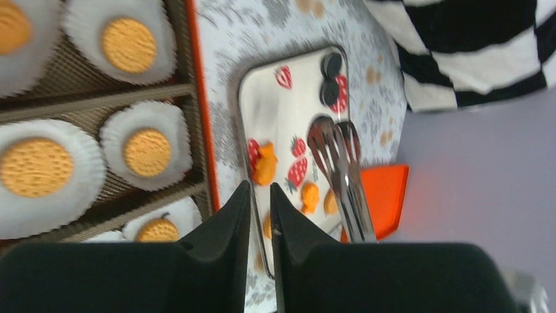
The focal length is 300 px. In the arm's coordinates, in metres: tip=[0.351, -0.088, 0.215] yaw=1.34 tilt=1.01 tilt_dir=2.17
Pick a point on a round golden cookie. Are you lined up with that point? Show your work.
Round golden cookie: at (36, 161)
Where the gripper would land, going straight down: (111, 138)
Error right in the picture ≈ -0.059 m
Error up in the picture ≈ -0.011 m
Picture right, in the arm's axes = (cos(yaw), sin(yaw)) = (cos(1.34), sin(1.34)) = (0.229, 0.973)
Picture up, in the arm's axes = (-sin(yaw), cos(yaw)) = (-0.973, 0.229)
Move = error right × picture right + error up × picture up = -0.059 × (0.229, 0.973) + (-0.011) × (-0.973, 0.229) = (-0.003, -0.060) m
Target = tip + move = (0.351, -0.088) + (-0.003, -0.060) = (0.348, -0.148) m
Length of the move = √((-0.003)² + (-0.060)²) = 0.060 m
Lined up (within 0.02 m)? 0.060 ≥ 0.02, so no
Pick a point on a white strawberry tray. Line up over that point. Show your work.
White strawberry tray: at (281, 105)
Where the gripper would land, going straight down: (111, 138)
Error right in the picture ≈ 0.249 m
Error up in the picture ≈ 0.020 m
Picture right, in the arm's axes = (cos(yaw), sin(yaw)) = (cos(1.34), sin(1.34)) = (0.229, 0.973)
Picture up, in the arm's axes = (-sin(yaw), cos(yaw)) = (-0.973, 0.229)
Move = error right × picture right + error up × picture up = 0.249 × (0.229, 0.973) + 0.020 × (-0.973, 0.229) = (0.038, 0.247) m
Target = tip + move = (0.351, -0.088) + (0.038, 0.247) = (0.389, 0.159) m
Length of the move = √(0.038² + 0.247²) = 0.250 m
Lined up already (within 0.02 m)? 0.250 ≥ 0.02, so no
